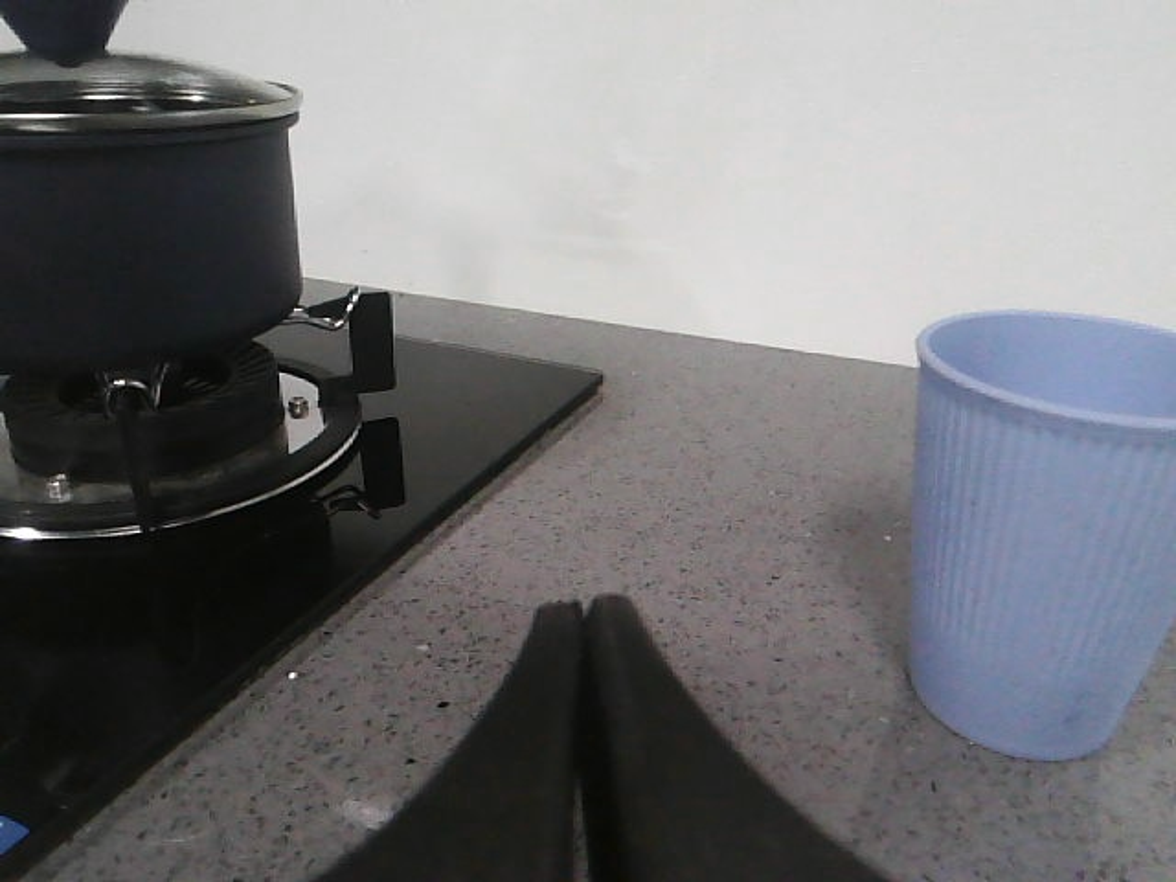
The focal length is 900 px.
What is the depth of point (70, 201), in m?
0.302
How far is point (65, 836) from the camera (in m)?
0.220
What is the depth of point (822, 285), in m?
0.537
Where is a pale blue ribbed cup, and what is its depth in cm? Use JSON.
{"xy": [1042, 605], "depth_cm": 22.2}
